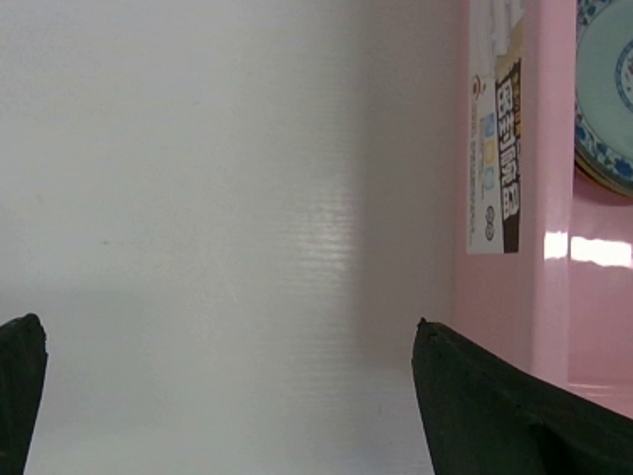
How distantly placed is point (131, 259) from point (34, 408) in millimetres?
238

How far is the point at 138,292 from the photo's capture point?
0.366 meters

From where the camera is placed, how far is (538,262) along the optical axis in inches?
10.13

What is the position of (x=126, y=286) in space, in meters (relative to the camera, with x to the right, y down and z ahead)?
(-0.108, 0.028, 0.365)

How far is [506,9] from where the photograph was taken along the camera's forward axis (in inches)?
12.84

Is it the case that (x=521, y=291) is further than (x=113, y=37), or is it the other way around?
(x=113, y=37)

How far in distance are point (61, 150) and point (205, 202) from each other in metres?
0.086

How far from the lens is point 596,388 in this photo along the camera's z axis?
41.5 centimetres

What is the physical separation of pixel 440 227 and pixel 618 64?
0.462 ft

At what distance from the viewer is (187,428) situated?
36.9cm

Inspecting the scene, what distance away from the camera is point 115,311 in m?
0.363

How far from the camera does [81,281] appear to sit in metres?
0.360

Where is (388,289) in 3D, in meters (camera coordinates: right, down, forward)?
(0.042, 0.031, 0.392)

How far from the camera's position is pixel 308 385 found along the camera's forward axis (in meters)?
0.382

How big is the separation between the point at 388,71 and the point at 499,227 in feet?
0.407

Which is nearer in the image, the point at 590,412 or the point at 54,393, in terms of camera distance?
the point at 590,412

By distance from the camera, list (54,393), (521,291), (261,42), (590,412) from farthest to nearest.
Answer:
(261,42), (54,393), (521,291), (590,412)

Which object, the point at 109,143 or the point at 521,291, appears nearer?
the point at 521,291

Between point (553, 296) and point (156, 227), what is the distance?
214 millimetres

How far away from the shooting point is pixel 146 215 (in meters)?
0.367

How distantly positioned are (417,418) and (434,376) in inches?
10.79

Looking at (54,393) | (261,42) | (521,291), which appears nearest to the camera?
(521,291)

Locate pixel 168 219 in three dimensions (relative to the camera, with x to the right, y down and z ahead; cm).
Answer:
(-8.4, -1.0, 37.0)
